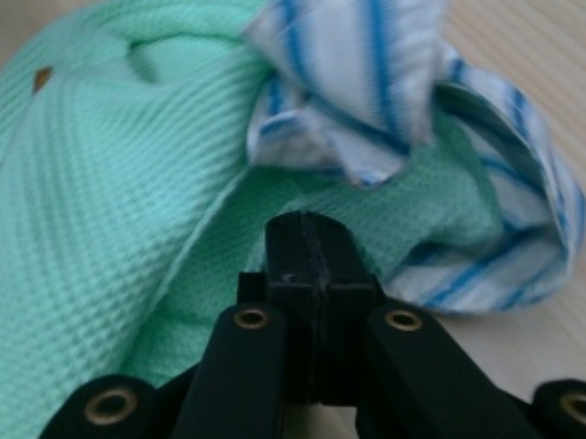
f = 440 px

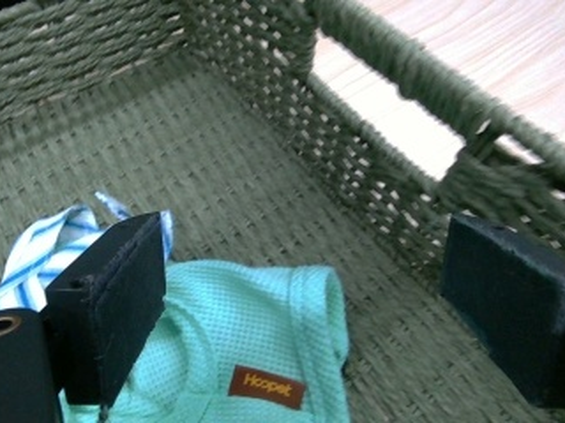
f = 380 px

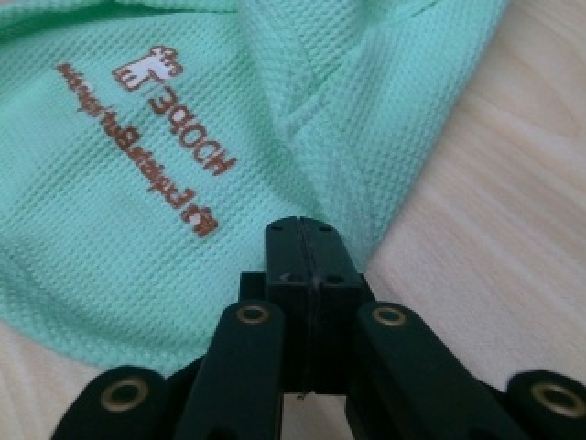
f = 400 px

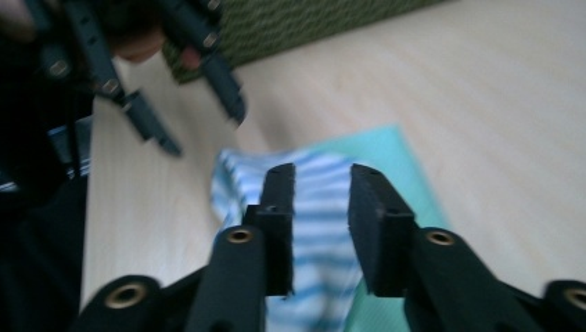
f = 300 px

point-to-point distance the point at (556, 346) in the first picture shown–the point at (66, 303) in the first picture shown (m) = 0.112
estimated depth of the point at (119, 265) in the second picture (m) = 0.074
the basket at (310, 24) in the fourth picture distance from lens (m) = 0.336
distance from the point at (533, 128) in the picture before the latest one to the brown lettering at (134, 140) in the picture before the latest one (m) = 0.123
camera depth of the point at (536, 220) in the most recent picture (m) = 0.180
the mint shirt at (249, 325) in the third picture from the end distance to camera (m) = 0.170
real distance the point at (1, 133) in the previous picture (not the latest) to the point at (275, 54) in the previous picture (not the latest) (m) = 0.091
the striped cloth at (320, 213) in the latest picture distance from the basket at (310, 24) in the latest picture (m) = 0.235
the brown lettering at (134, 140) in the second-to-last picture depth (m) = 0.111
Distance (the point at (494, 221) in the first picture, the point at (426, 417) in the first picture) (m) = 0.056
